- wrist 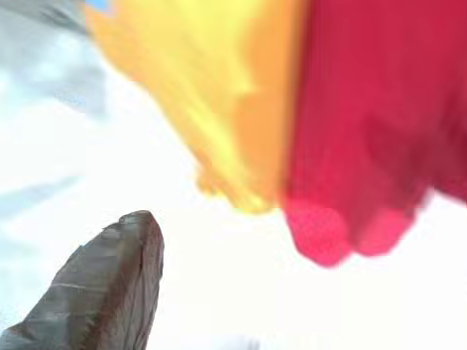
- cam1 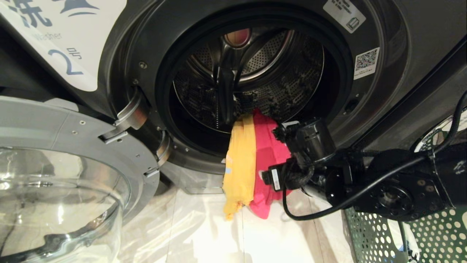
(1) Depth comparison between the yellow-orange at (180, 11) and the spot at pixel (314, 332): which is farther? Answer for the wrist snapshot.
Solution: the spot at pixel (314, 332)
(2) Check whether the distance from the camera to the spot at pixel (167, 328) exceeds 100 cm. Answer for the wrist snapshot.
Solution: no
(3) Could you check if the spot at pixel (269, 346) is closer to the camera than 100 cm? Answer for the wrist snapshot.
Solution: yes
